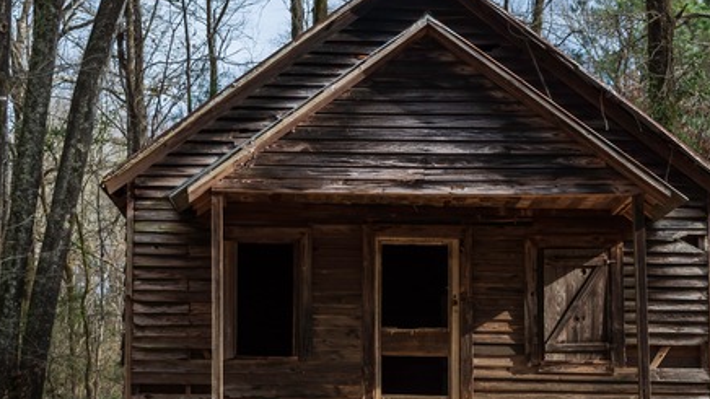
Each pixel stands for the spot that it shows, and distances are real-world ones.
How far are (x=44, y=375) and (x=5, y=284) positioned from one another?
4.82 feet

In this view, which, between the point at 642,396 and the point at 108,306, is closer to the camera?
the point at 642,396

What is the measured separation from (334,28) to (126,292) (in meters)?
3.91

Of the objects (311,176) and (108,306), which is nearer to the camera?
(311,176)

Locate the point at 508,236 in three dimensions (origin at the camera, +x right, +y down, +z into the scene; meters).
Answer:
(1.77, 0.43, 15.29)

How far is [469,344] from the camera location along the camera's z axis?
15.1m

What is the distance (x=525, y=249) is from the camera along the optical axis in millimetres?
15254

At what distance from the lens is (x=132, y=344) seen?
1470 cm

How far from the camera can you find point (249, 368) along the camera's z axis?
15.0 metres

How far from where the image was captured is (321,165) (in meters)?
13.7

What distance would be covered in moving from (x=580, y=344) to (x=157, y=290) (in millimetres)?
4854

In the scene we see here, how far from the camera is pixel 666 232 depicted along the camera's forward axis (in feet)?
50.4

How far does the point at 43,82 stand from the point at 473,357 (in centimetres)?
881

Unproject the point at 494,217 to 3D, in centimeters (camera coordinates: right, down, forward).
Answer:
(160, 21, 1526)

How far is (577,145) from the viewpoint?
543 inches

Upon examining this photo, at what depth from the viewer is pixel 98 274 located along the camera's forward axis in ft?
106

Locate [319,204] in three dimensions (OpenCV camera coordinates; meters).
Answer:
(-0.40, 0.06, 15.09)

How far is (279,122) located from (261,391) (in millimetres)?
3243

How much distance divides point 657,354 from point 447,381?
244 centimetres

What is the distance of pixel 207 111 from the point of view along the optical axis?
14.9 metres
